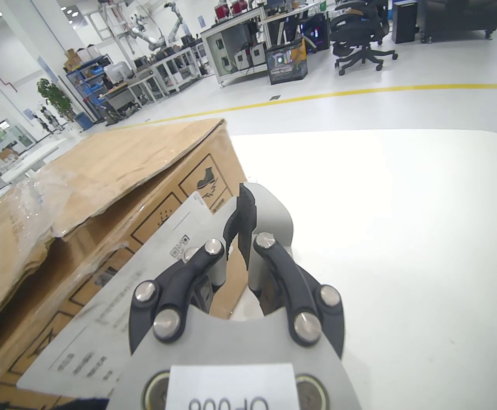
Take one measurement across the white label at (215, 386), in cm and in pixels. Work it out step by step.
Actual span ≈ 3.5 cm
Endpoints: (167, 386), (296, 386)
Span in the image = 296 − 167 = 129 px
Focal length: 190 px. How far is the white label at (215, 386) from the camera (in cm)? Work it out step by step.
Distance from the camera = focal length × actual span ÷ span in the image = 190 × 3.5 ÷ 129 = 5.2 cm
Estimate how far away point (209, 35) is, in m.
2.883
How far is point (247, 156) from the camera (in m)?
0.394
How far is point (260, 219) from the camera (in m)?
0.094
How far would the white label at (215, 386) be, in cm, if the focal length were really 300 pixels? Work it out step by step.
Distance from the camera = focal length × actual span ÷ span in the image = 300 × 3.5 ÷ 129 = 8.1 cm
